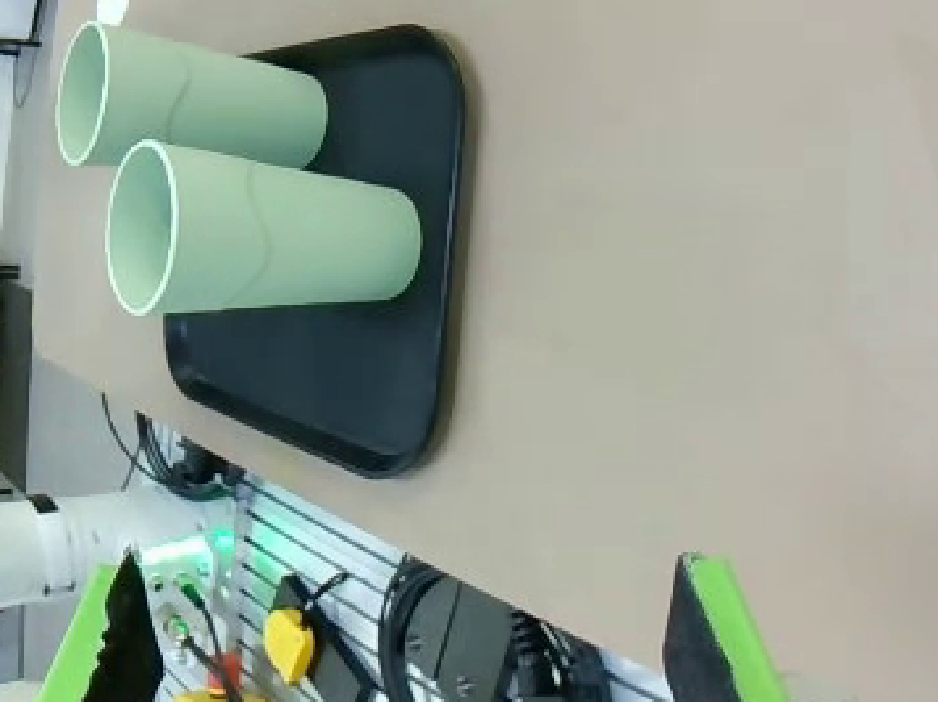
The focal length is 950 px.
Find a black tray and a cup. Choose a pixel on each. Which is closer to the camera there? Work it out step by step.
Black tray: pixel (340, 379), depth ≈ 59.9 cm
Cup: pixel (211, 230), depth ≈ 44.1 cm
Comparison: 44.1 < 59.9
Closer to the camera: cup
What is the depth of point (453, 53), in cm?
51.8
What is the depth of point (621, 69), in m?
0.427
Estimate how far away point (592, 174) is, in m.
0.442
